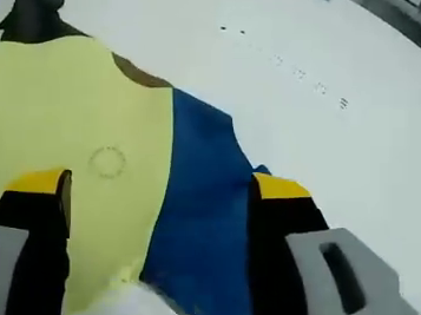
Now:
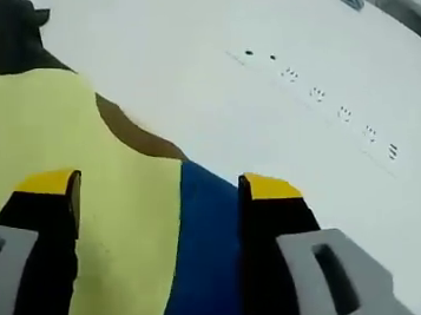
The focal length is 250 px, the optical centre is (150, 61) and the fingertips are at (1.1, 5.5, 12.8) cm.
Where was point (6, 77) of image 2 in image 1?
[35, 44]
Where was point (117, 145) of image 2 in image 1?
[131, 85]
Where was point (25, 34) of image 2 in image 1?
[49, 13]
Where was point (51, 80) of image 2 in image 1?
[75, 44]
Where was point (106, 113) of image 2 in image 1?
[121, 65]
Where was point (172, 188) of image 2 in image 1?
[169, 108]
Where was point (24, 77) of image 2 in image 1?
[51, 43]
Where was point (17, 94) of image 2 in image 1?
[47, 55]
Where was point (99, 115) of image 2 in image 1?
[116, 66]
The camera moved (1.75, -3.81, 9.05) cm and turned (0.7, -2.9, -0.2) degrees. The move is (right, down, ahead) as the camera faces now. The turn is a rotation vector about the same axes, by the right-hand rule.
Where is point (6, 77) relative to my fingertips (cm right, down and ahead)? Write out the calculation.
Match in image 1: (35, 44)
Lens distortion: too large to triangulate
Depth by eye ≈ 25.0 cm
Right of the camera ≈ -16.3 cm
Down from the camera ≈ 1.8 cm
Offset = (right, down, depth) - fingertips = (-16.3, 1.8, 25.0) - (1.1, 5.5, 12.8) = (-17.4, -3.7, 12.2) cm
Would closing now pinch that exact spot? no
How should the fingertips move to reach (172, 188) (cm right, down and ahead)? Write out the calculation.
Match in image 1: (169, 108)
Lens distortion: too large to triangulate
Depth by eye ≈ 16.0 cm
Right of the camera ≈ 1.6 cm
Down from the camera ≈ 9.0 cm
Offset = (right, down, depth) - fingertips = (1.6, 9.0, 16.0) - (1.1, 5.5, 12.8) = (0.5, 3.5, 3.2) cm
Would closing now pinch that exact spot? no
